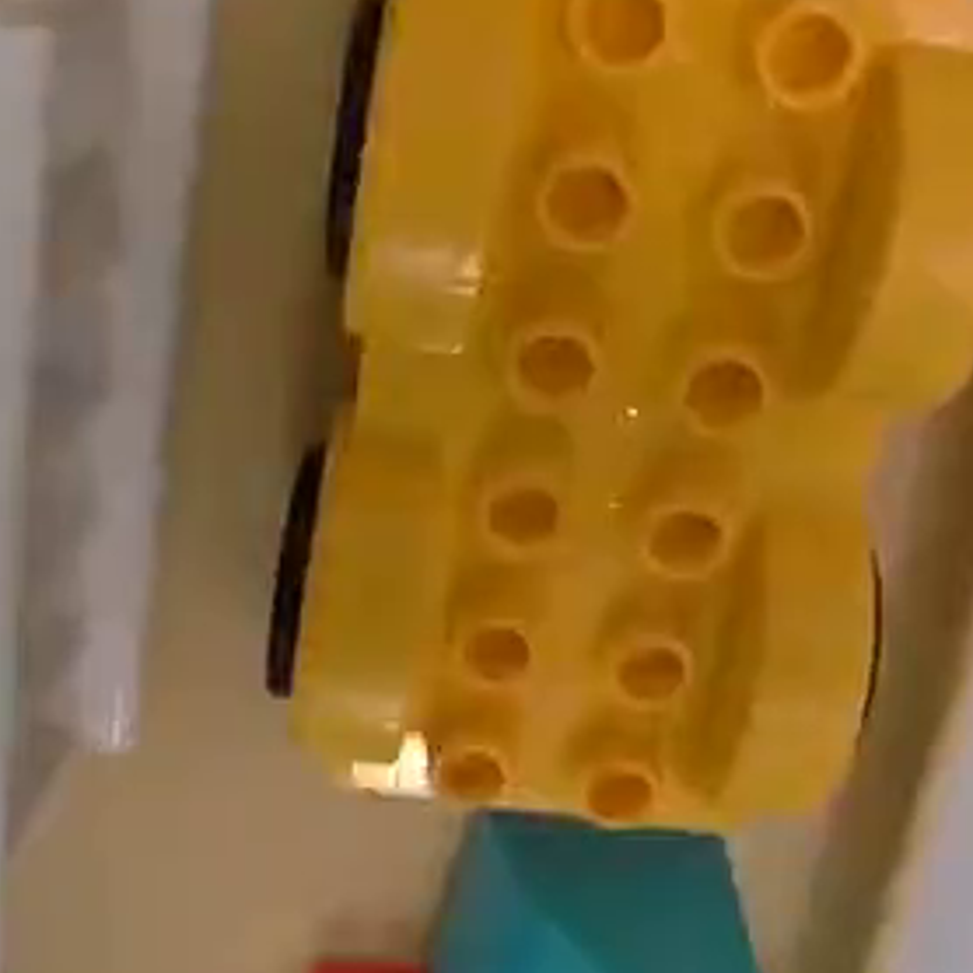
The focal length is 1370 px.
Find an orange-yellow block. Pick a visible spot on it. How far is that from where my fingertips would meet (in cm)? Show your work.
Where the fingertips would meet: pixel (506, 806), depth ≈ 9.5 cm
Orange-yellow block: pixel (698, 176), depth ≈ 12.2 cm
Forward = object depth - fingertip depth = 12.2 - 9.5 = 2.7 cm
Right of the fingertips ≈ 1.7 cm
Down from the fingertips ≈ -4.6 cm
Straight-line distance = √(forward² + right² + down²) = √(2.7² + 1.7² + (-4.6)²) = 5.6 cm
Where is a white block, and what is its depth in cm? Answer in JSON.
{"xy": [29, 78], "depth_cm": 10.5}
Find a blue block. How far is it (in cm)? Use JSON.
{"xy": [596, 964], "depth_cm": 15.6}
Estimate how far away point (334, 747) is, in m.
0.140
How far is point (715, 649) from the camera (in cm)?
14.1
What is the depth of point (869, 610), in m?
0.136
